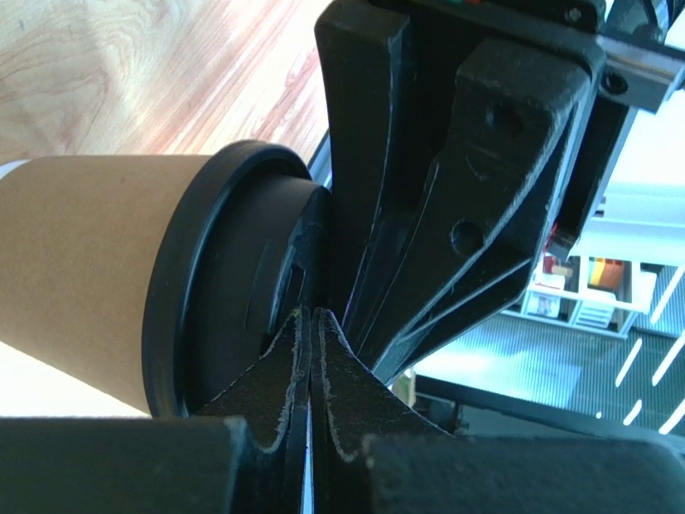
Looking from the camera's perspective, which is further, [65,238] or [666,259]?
[666,259]

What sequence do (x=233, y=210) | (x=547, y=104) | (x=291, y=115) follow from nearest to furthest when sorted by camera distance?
(x=547, y=104) → (x=233, y=210) → (x=291, y=115)

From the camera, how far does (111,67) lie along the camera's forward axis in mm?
204

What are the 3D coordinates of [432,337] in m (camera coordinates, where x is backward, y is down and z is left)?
(-0.181, 0.027, -0.030)

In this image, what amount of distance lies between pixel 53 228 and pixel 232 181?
0.050m

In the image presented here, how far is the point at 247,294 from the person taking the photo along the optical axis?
0.119 metres

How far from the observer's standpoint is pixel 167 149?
247 mm

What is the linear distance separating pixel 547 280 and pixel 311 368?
173.11 inches

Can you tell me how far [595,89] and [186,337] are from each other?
0.103 m

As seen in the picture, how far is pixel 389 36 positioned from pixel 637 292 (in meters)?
4.534

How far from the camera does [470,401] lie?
4013 millimetres

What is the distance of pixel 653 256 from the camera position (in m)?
0.394

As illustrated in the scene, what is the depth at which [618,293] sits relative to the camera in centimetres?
411.0

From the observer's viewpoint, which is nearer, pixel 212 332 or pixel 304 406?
pixel 304 406

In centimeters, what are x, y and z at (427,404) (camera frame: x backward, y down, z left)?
(-409.8, 111.5, -63.5)

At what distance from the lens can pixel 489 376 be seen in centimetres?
413.5

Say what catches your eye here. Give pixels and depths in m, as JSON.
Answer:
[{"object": "takeout coffee", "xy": [67, 263], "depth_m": 0.130}]

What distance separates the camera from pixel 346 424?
74 millimetres
